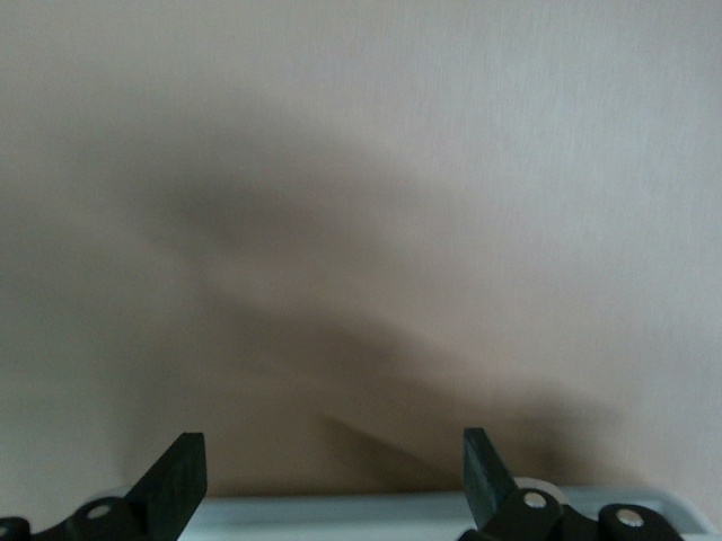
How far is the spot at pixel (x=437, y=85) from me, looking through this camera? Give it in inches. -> Around 6.3 in
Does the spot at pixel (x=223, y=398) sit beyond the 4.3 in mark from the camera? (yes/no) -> Yes
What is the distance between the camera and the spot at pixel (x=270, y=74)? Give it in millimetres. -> Around 163 mm
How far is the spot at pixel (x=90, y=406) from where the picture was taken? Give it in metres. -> Around 0.215 m
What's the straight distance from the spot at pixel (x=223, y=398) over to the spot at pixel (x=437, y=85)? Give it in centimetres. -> Around 16.6 cm
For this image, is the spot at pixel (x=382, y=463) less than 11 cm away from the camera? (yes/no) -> No
